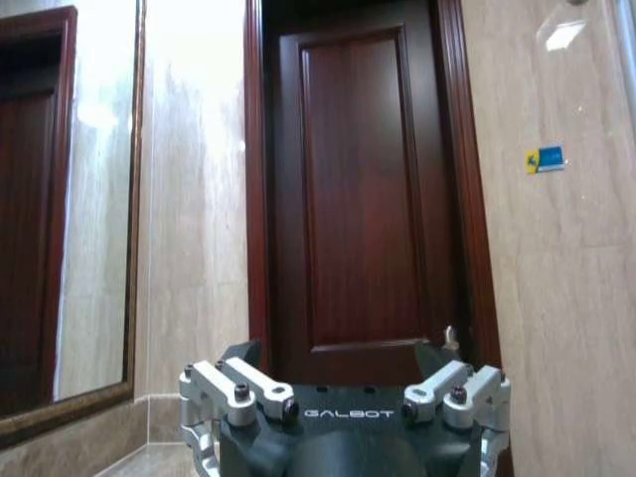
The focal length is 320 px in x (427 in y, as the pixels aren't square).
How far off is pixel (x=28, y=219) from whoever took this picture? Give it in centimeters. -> Roughly 131.3 centimeters
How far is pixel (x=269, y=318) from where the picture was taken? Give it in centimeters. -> Roughly 111.2 centimeters
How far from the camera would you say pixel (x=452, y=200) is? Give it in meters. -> Roughly 1.166 meters
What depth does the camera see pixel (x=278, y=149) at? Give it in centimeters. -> Roughly 129.3 centimeters
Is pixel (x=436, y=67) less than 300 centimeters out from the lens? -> Yes
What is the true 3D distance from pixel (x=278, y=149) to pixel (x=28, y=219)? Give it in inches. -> Roughly 41.0 inches
